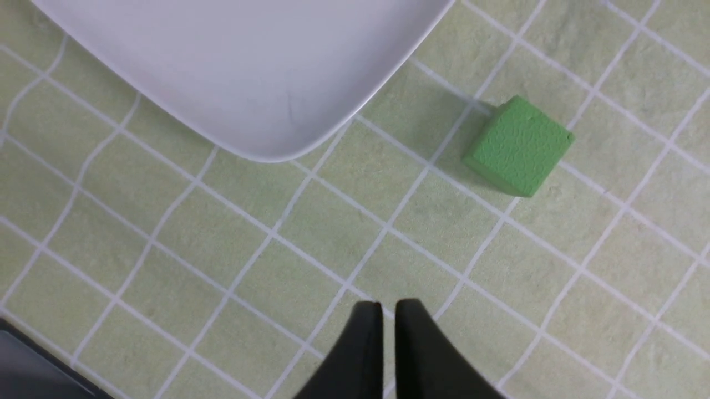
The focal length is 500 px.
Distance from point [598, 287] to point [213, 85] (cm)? ~23.0 centimetres
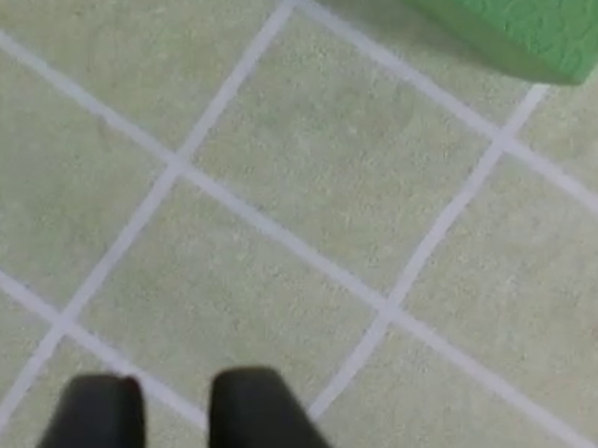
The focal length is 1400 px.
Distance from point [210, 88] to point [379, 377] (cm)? ~6.4 centimetres
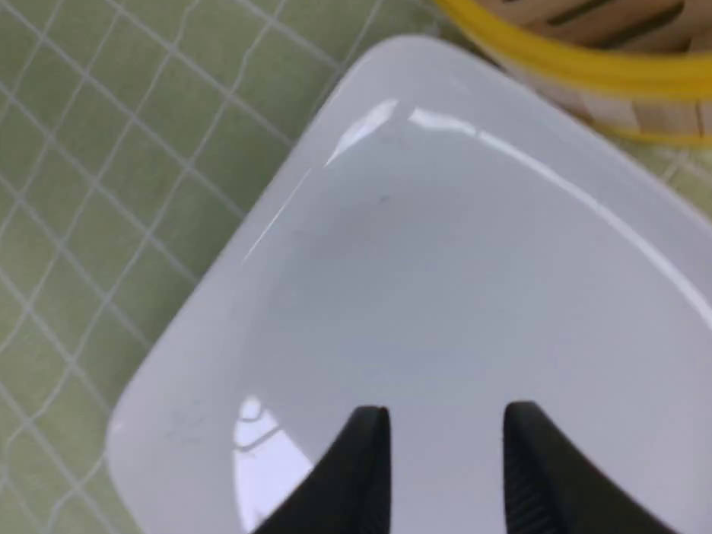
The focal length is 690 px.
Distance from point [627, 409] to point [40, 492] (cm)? ~31.3 centimetres
